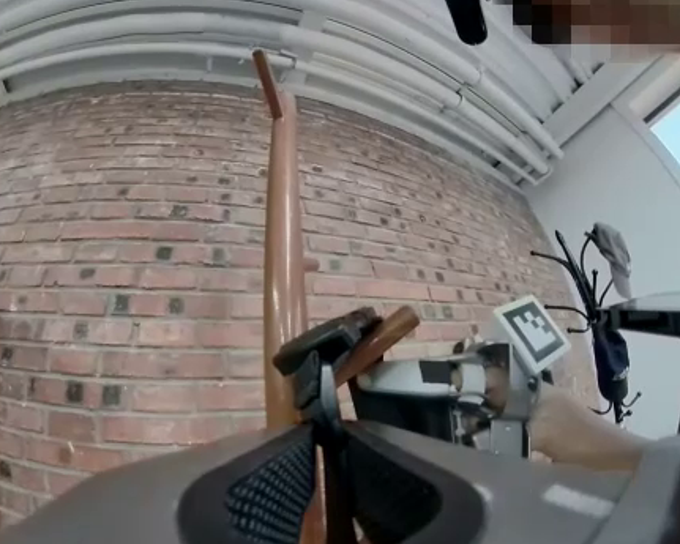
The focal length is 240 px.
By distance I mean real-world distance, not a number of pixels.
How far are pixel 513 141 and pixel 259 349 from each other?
1.725 metres

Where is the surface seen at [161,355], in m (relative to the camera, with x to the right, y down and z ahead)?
(-0.319, 0.140, 0.343)

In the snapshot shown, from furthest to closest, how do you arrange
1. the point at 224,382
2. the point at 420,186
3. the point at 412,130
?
1. the point at 412,130
2. the point at 420,186
3. the point at 224,382

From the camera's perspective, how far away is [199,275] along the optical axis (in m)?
0.442

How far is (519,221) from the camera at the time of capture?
1331 millimetres

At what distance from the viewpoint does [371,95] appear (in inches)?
42.46

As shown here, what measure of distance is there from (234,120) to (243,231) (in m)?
0.496

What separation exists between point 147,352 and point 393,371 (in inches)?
16.62

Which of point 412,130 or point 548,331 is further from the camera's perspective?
point 412,130

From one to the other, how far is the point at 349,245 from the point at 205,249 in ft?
1.147

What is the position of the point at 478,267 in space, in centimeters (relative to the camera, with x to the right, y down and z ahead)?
(52.8, -3.0, 84.7)

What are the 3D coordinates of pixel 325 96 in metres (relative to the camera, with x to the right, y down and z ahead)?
(-0.060, -0.852, 1.049)

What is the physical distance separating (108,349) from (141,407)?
125 mm

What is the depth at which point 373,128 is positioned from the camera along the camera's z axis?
3.486 feet

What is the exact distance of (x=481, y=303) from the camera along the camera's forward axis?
75.5cm

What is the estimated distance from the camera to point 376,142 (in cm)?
99.0

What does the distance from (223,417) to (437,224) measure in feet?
2.891

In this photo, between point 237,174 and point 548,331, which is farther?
point 237,174

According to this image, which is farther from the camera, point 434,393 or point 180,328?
point 180,328

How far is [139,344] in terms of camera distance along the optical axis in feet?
1.096

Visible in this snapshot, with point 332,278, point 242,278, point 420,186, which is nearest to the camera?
point 242,278

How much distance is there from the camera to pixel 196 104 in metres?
0.715

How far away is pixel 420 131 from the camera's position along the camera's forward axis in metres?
1.282
